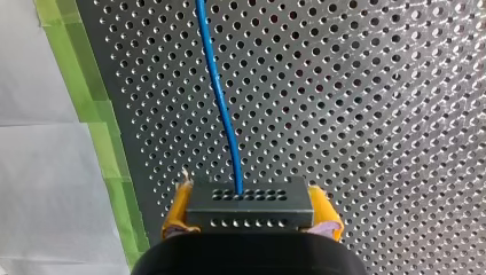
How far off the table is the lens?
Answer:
388 millimeters
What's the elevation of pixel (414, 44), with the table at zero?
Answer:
0 millimeters
